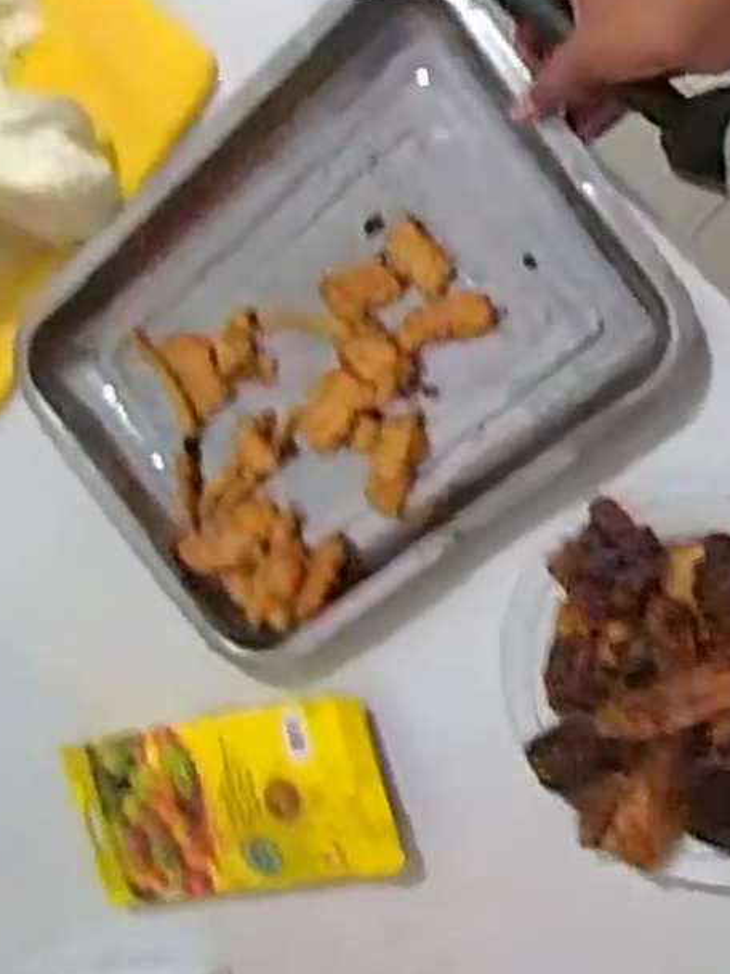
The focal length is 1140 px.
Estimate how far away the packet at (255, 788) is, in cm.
71.2
